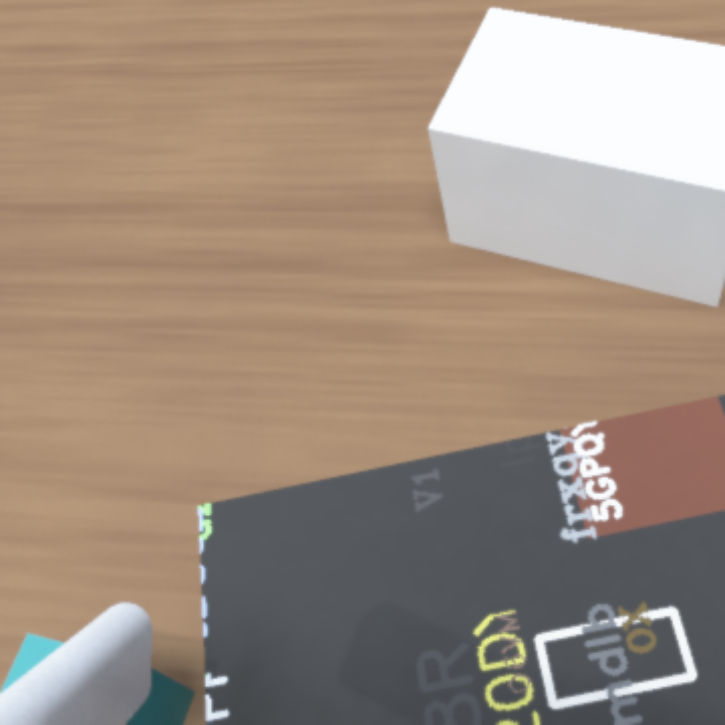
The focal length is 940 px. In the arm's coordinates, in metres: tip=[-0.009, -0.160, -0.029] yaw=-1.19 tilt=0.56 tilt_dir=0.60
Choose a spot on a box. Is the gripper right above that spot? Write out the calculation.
Box: pixel (605, 150)
Spot straight below the gripper: (517, 713)
Error right in the image ≈ 0.020 m
Error up in the image ≈ 0.106 m
Image right, in the arm's axes = (cos(yaw), sin(yaw)) = (cos(-1.19), sin(-1.19)) = (0.372, -0.928)
Image up, in the arm's axes = (-sin(yaw), cos(yaw)) = (0.928, 0.372)
Move = error right * image right + error up * image up = 0.020 * (0.372, -0.928) + 0.106 * (0.928, 0.372) = (0.106, 0.021) m
Goal = tip + move = (-0.009, -0.160) + (0.106, 0.021) = (0.097, -0.139) m
Length of the move = sqrt(0.106^2 + 0.021^2) = 0.108 m
Lined up (within 0.02 m)? 0.108 >= 0.02, so no
